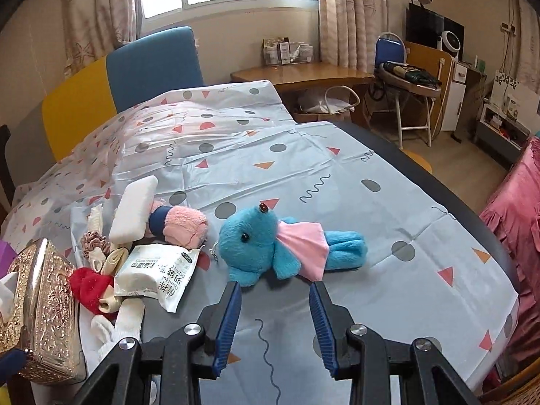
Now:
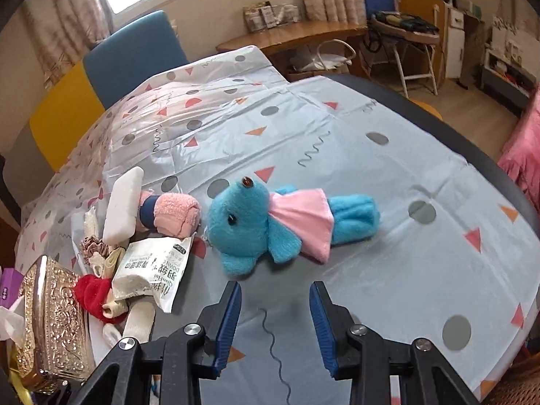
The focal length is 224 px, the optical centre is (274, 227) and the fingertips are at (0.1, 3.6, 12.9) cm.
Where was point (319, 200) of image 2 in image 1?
[317, 232]
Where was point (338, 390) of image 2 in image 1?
[323, 395]
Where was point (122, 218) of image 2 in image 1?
[133, 220]
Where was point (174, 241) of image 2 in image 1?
[182, 250]
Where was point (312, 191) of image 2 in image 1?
[312, 224]
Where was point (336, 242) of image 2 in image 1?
[328, 268]
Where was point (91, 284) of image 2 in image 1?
[89, 277]
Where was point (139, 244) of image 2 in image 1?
[146, 247]
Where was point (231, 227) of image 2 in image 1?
[243, 244]
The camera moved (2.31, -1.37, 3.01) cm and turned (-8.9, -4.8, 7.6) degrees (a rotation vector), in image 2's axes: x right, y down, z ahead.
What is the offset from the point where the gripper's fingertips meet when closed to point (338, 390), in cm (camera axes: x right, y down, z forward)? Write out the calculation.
Same point in image 1: (323, 395)
Lens distortion: noticeable, but triangulation still works here
Corrected for the turn = (323, 395) rotated by (8.9, 4.8, -7.6) degrees = (356, 341)
Parallax in y = 341 - 390 = -49 px
Pixels from centre = 341 - 227 = 114 px
Depth = (focal length * move down - pixels from centre * move ahead) / parallax = (224 * (-1.37) - 114 * 3.01) / (-49) = (-306.88 - 343.14) / (-49) = -650.02 / (-49) = 13.3 cm
Right of the camera: about 4.9 cm
Down from the camera: about 12.5 cm
From the fingertips = (right, down, depth) - fingertips = (4.9, 12.5, 13.3) - (0.1, 3.6, 12.9) = (4.8, 8.9, 0.4) cm
Between the fingers? no
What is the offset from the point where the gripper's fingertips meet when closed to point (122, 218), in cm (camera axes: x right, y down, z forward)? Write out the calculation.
Same point in image 1: (133, 220)
Lens distortion: too large to triangulate
Depth by eye: about 22.2 cm
Right of the camera: about -18.1 cm
Down from the camera: about -1.1 cm
From the fingertips = (right, down, depth) - fingertips = (-18.1, -1.1, 22.2) - (0.1, 3.6, 12.9) = (-18.2, -4.7, 9.3) cm
Between the fingers? no
